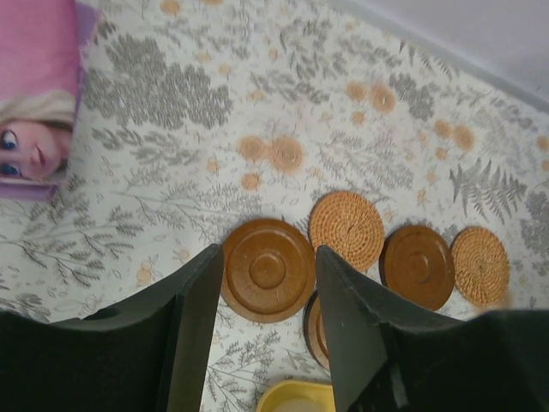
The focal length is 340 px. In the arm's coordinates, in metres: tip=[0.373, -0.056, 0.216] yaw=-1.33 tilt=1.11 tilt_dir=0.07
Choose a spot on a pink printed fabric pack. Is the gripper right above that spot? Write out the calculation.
Pink printed fabric pack: at (45, 34)
Where the gripper would land: (204, 267)
Gap right in the image ≈ -0.156 m
Gap up in the image ≈ 0.202 m
Image right, in the arm's axes = (cos(yaw), sin(yaw)) = (cos(-1.33), sin(-1.33)) = (0.238, -0.971)
Image up, in the arm's axes = (-sin(yaw), cos(yaw)) = (0.971, 0.238)
Move = gap right × image right + gap up × image up = -0.156 × (0.238, -0.971) + 0.202 × (0.971, 0.238) = (0.159, 0.200) m
New position = tip + move = (0.373, -0.056) + (0.159, 0.200) = (0.532, 0.144) m
Length of the move = √(0.159² + 0.200²) = 0.256 m
Lined up (within 0.02 m)? 0.256 ≥ 0.02, so no
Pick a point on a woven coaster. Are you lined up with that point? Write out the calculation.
Woven coaster: at (346, 223)
Where the gripper would land: (204, 267)
Gap right in the image ≈ 0.162 m
Gap up in the image ≈ 0.055 m
Image right, in the arm's axes = (cos(yaw), sin(yaw)) = (cos(-1.33), sin(-1.33)) = (0.238, -0.971)
Image up, in the arm's axes = (-sin(yaw), cos(yaw)) = (0.971, 0.238)
Move = gap right × image right + gap up × image up = 0.162 × (0.238, -0.971) + 0.055 × (0.971, 0.238) = (0.092, -0.144) m
New position = tip + move = (0.373, -0.056) + (0.092, -0.144) = (0.465, -0.200) m
Length of the move = √(0.092² + (-0.144)²) = 0.171 m
Lined up (within 0.02 m)? 0.171 ≥ 0.02, so no
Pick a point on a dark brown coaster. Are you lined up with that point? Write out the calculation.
Dark brown coaster: at (269, 276)
Where the gripper would land: (204, 267)
Gap right in the image ≈ 0.068 m
Gap up in the image ≈ -0.007 m
Image right, in the arm's axes = (cos(yaw), sin(yaw)) = (cos(-1.33), sin(-1.33)) = (0.238, -0.971)
Image up, in the arm's axes = (-sin(yaw), cos(yaw)) = (0.971, 0.238)
Move = gap right × image right + gap up × image up = 0.068 × (0.238, -0.971) + (-0.007) × (0.971, 0.238) = (0.009, -0.068) m
New position = tip + move = (0.373, -0.056) + (0.009, -0.068) = (0.382, -0.124) m
Length of the move = √(0.009² + (-0.068)²) = 0.069 m
Lined up (within 0.02 m)? 0.069 ≥ 0.02, so no
